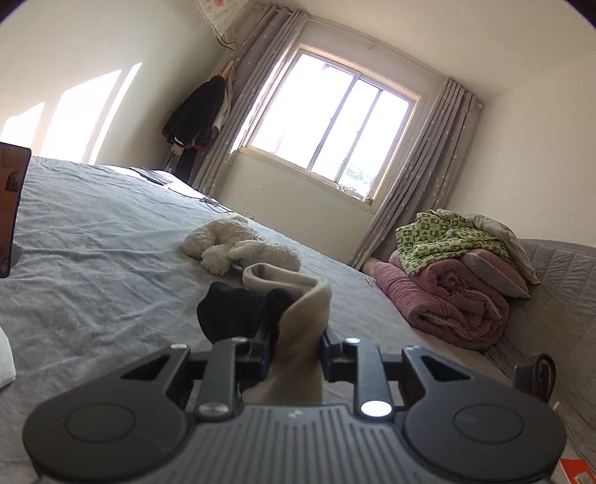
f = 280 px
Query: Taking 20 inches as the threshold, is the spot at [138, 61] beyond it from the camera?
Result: Yes.
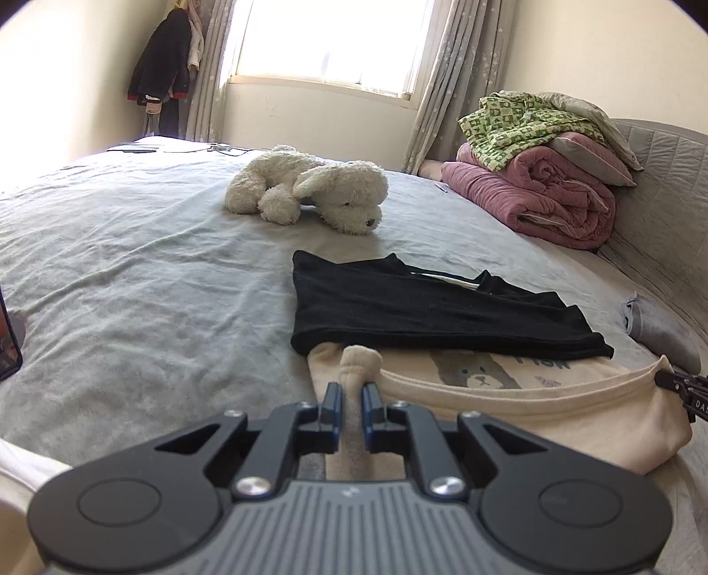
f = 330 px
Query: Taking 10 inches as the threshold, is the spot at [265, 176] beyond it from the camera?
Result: Yes.
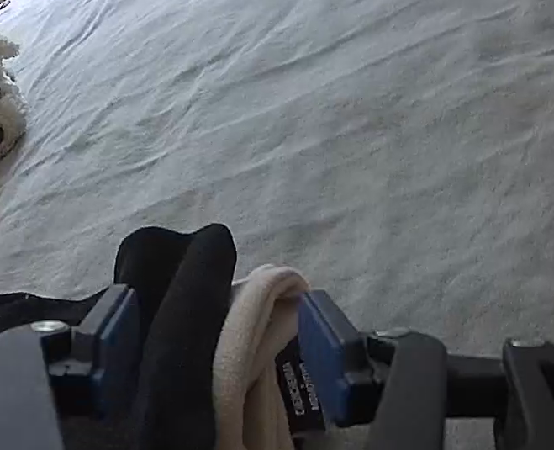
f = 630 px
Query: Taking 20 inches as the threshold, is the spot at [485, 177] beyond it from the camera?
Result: No.
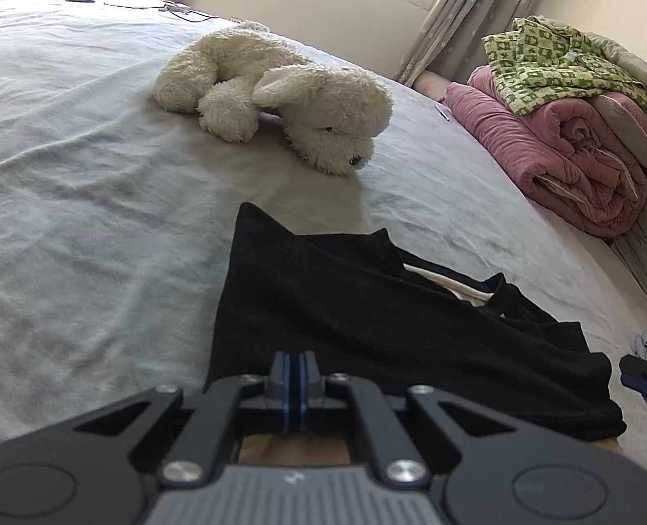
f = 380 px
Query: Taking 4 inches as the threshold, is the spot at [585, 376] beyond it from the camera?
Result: Yes.
